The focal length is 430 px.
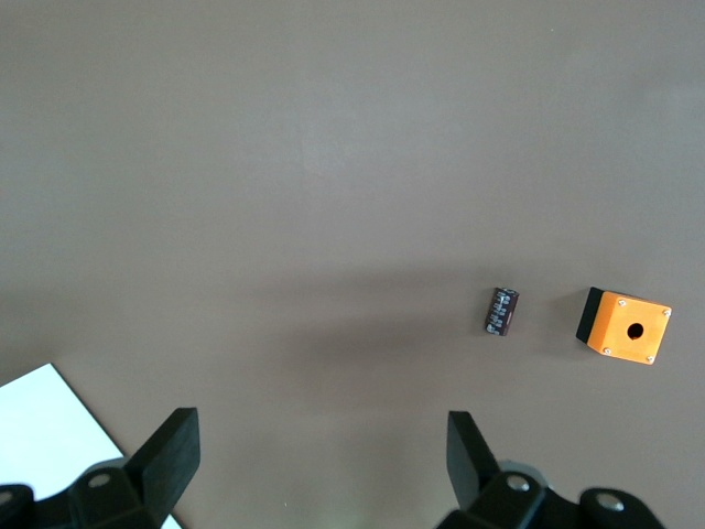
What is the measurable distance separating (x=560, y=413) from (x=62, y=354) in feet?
2.380

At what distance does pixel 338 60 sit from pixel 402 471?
58.2 centimetres

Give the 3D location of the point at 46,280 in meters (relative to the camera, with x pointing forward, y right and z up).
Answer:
(0.593, -0.433, -0.020)

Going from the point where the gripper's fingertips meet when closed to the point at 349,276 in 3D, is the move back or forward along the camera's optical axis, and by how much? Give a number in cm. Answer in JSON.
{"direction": "forward", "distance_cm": 42.1}

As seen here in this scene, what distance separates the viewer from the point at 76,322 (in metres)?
0.602

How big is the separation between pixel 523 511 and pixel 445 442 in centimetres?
57.4

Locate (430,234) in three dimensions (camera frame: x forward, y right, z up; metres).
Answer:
(0.575, 0.101, 0.043)

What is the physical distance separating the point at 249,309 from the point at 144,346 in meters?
0.163

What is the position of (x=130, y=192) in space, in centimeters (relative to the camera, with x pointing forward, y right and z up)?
(57.1, -30.3, 10.0)

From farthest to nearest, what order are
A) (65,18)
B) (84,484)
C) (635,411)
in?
1. (635,411)
2. (65,18)
3. (84,484)

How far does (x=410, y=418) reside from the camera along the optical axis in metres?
0.618

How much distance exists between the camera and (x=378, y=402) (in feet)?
2.015

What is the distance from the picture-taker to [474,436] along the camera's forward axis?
0.126 meters

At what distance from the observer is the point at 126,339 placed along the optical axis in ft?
1.984

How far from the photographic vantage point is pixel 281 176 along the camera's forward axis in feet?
1.856

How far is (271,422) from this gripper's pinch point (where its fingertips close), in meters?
0.500

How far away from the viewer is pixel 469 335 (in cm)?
59.7

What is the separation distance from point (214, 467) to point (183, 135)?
48.1 centimetres

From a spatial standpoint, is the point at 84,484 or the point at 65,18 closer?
the point at 84,484

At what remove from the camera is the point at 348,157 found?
560 mm

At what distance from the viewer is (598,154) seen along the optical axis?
0.556m

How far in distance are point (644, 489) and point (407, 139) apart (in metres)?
0.624

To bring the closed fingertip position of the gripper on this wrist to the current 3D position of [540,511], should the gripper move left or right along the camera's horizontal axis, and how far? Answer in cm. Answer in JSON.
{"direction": "right", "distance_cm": 5.3}

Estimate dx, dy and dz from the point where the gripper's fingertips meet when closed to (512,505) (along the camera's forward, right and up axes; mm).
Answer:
(-67, 47, 5)

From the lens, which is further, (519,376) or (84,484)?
(519,376)

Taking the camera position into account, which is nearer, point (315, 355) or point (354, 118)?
point (354, 118)

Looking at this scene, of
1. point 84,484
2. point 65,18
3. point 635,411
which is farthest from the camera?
point 635,411
